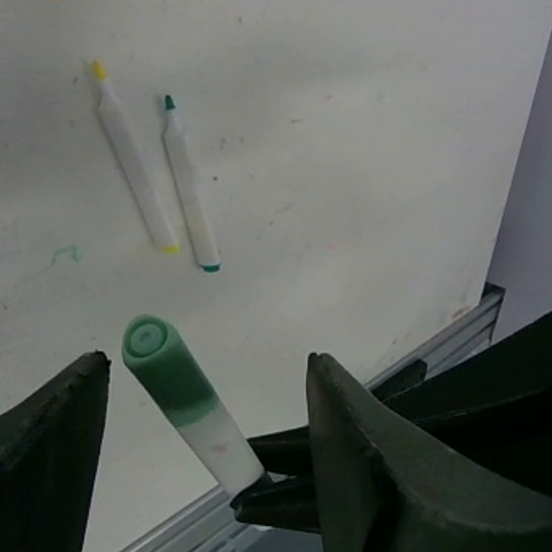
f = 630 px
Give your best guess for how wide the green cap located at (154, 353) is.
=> 1.2 centimetres
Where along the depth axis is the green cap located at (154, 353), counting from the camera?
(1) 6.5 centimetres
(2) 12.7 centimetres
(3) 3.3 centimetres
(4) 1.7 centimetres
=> 2
